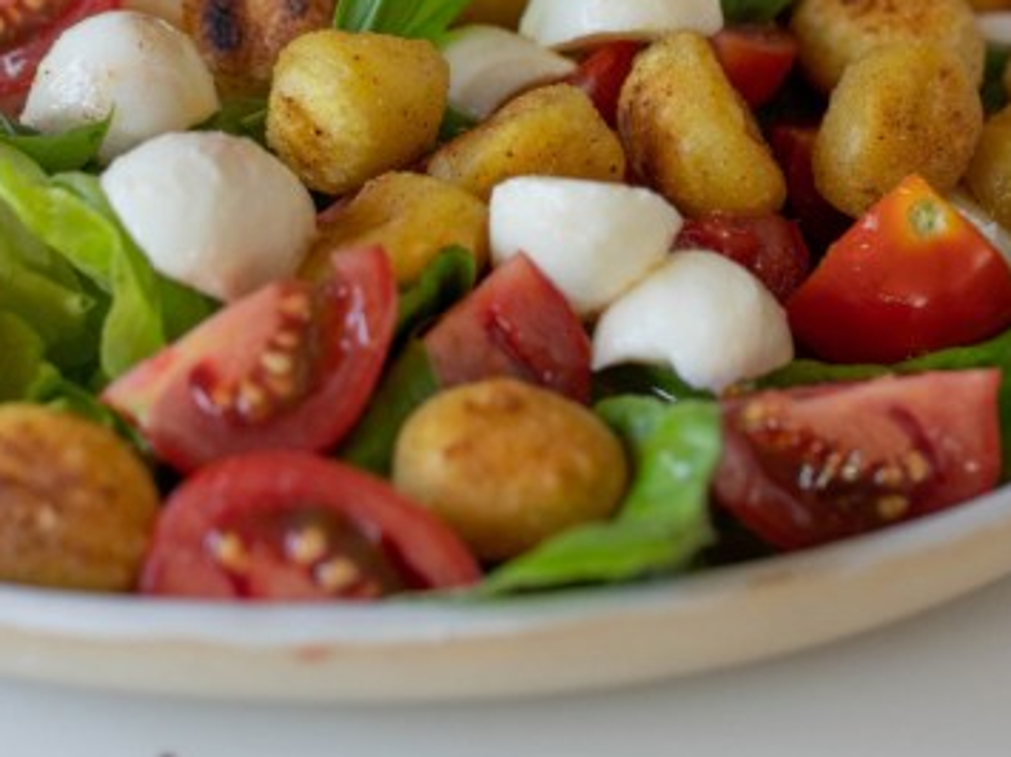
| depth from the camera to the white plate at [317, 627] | 45 centimetres |
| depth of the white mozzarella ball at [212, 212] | 50 centimetres |
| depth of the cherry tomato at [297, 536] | 47 centimetres |
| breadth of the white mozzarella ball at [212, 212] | 3 centimetres |
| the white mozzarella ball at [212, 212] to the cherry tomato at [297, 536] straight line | 5 centimetres |
